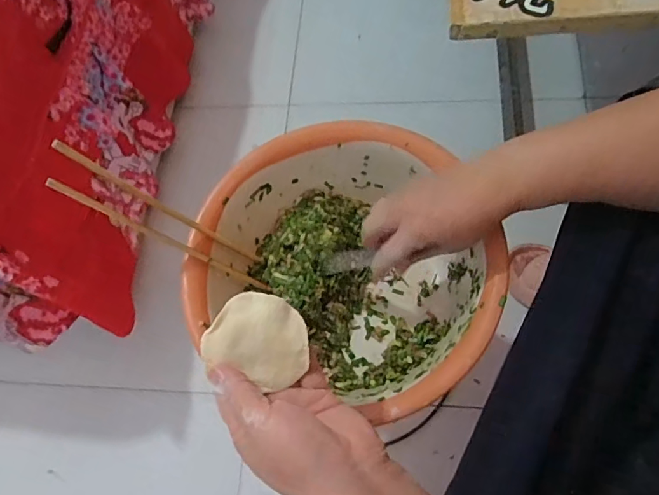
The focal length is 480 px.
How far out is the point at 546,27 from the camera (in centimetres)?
36.4

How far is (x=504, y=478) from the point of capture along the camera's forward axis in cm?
37.9

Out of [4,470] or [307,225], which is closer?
[307,225]

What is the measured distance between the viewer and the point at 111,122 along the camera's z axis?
2.624 ft

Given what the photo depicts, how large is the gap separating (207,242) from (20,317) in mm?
407

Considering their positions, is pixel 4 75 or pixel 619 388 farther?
pixel 4 75

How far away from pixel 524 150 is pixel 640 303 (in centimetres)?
15.3

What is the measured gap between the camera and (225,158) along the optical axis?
105.1cm

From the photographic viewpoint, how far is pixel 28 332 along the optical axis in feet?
2.364

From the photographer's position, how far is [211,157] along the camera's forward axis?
1.043 metres

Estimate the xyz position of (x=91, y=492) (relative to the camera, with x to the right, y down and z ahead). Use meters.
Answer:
(-0.387, 0.401, 0.795)

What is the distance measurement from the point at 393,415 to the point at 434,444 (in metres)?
0.419

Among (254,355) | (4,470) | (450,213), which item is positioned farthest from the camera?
(4,470)

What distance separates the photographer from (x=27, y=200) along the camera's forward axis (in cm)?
64.9

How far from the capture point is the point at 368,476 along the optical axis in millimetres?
264

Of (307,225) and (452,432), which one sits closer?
(307,225)

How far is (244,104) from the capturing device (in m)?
1.059

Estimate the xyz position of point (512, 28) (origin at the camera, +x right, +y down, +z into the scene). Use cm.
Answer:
(14.1, -16.8, 37.0)

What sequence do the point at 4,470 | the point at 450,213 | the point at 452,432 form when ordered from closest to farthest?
the point at 450,213, the point at 452,432, the point at 4,470

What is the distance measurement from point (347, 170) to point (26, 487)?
76.2cm

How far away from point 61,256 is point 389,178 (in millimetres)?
465

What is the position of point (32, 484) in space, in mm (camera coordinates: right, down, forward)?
(-490, 394, 811)

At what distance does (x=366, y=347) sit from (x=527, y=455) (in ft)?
0.610
